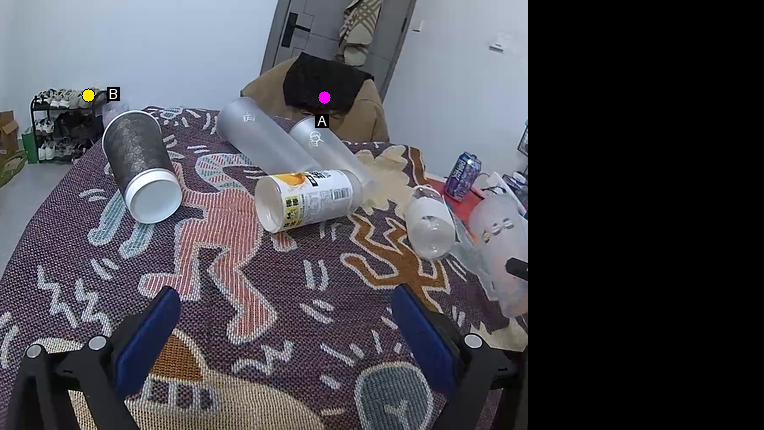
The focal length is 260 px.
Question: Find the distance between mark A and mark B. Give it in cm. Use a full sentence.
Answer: The actual distance between mark A and mark B is close to 144.6cm.

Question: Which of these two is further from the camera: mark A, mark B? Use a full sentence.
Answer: Comparing how far mark A and mark B are from the camera, the farther is mark B.

